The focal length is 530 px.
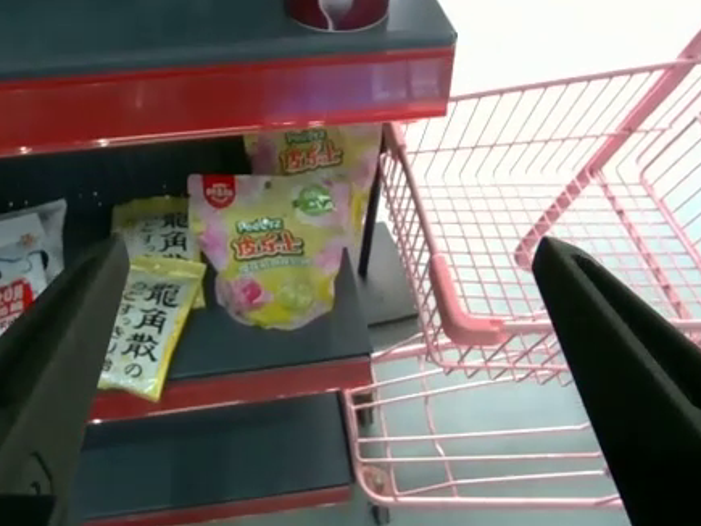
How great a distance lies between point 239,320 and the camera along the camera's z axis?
681 mm

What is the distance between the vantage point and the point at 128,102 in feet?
0.99

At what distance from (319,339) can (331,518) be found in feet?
1.65

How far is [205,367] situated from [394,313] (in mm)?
689

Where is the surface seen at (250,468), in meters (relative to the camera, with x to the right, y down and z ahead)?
(-0.182, 0.375, 0.955)

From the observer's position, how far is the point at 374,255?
134.8 cm

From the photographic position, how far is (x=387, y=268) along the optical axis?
133.6cm

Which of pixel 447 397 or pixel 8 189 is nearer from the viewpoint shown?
pixel 8 189

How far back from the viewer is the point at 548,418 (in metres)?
1.17

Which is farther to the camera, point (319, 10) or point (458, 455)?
point (458, 455)

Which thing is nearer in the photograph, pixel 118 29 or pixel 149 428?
pixel 118 29

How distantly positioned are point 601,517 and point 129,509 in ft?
2.79

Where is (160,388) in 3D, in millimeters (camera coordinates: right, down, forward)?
(-220, 145, 598)

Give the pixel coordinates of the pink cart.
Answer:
[439, 310]

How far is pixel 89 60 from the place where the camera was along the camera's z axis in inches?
11.47

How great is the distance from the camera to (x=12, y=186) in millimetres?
713

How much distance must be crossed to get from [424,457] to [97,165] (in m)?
0.78

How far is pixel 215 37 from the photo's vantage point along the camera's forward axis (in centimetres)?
31.3
